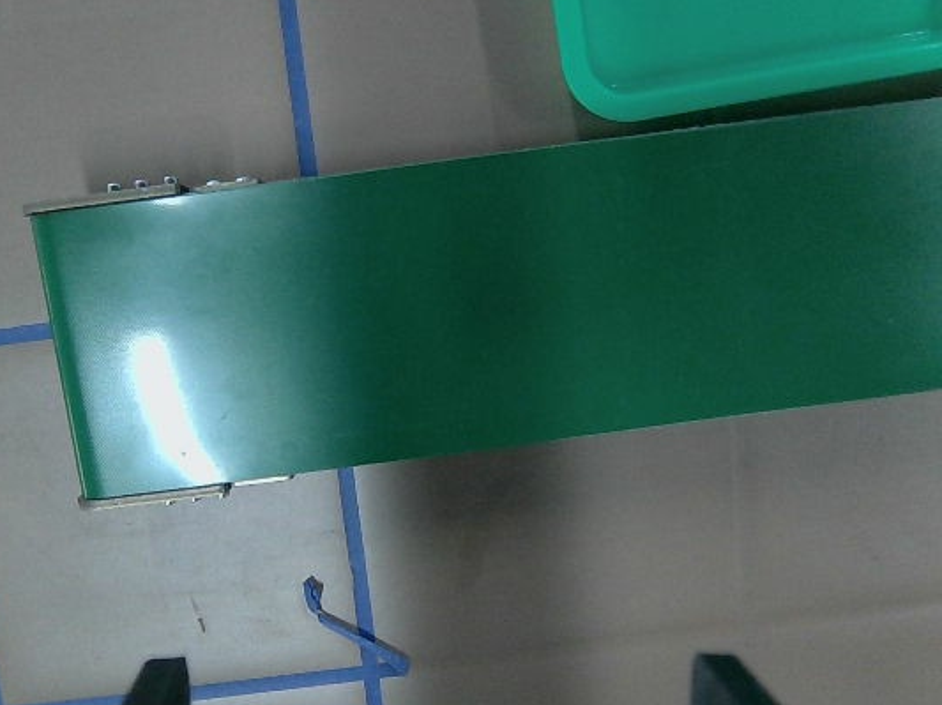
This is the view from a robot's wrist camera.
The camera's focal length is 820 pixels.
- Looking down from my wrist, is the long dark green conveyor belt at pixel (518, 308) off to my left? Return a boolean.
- False
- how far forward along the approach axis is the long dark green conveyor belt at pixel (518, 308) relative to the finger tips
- Looks like 26.1 cm.
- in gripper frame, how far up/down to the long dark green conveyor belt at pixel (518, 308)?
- It's 6.2 cm up in the gripper's frame.
